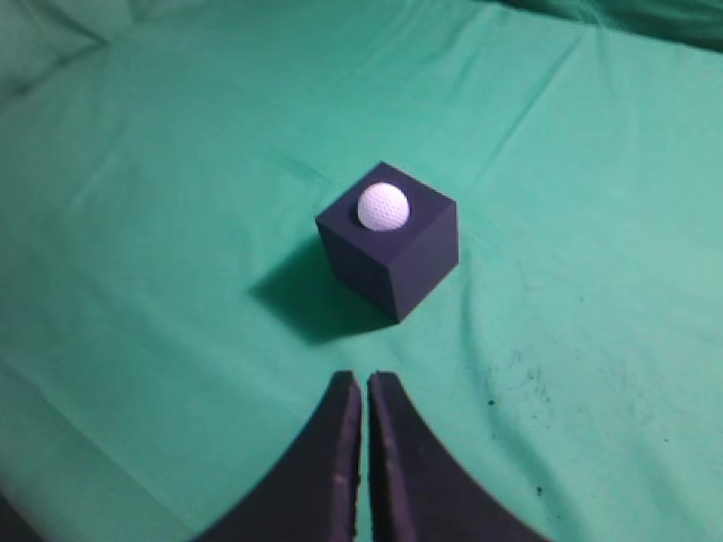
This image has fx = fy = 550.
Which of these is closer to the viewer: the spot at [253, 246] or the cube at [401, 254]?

I'd say the cube at [401, 254].

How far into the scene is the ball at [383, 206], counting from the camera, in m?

Roughly 0.412 meters from the viewpoint.

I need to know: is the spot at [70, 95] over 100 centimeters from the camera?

No

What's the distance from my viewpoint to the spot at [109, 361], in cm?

Roughly 48.6 centimeters from the viewpoint.

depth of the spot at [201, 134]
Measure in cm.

It's about 66.2 centimeters away.

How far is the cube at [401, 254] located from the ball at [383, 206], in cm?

About 4.0 centimeters, straight-line.

